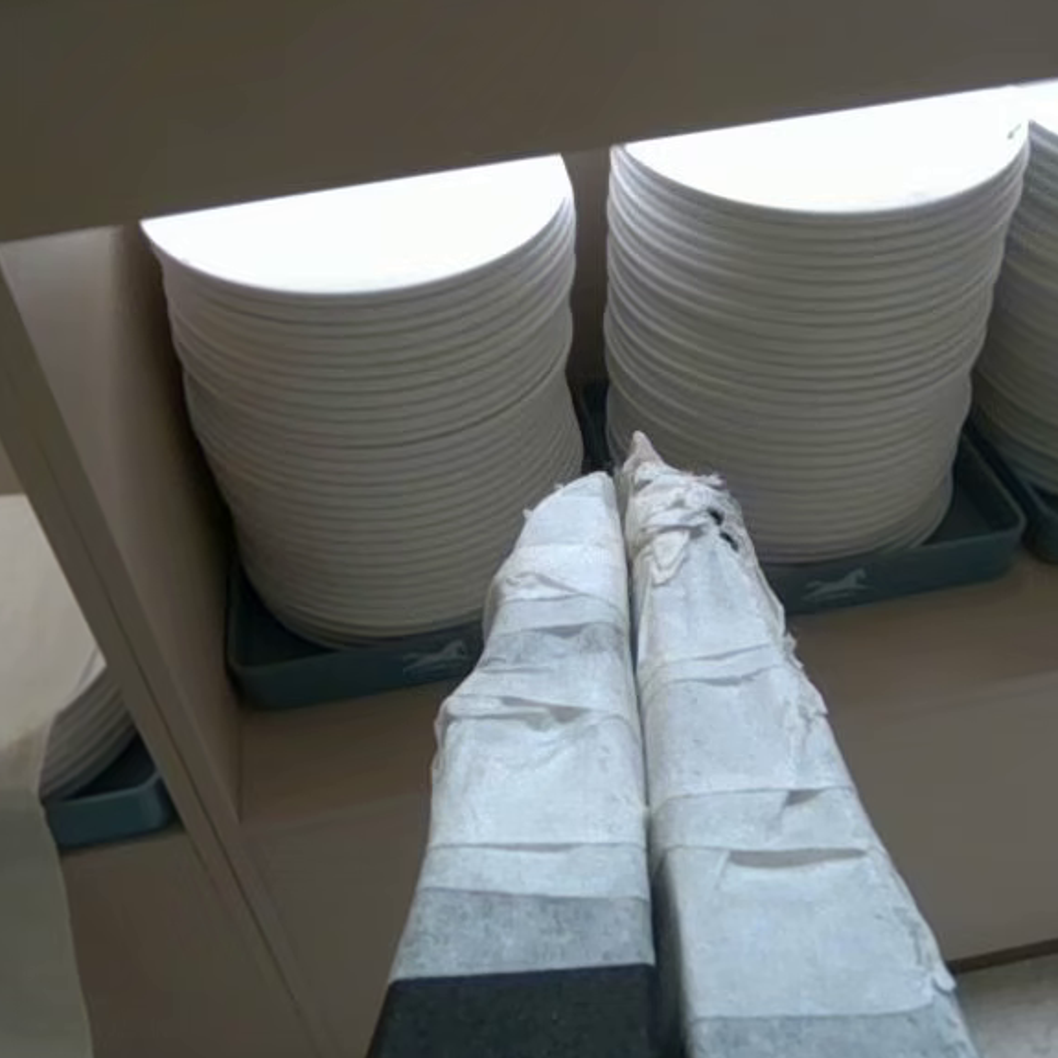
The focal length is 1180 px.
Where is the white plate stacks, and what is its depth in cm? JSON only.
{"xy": [816, 324], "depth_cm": 65.9}
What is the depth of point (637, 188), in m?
0.67
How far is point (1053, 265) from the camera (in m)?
0.72
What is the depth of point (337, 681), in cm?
76.4
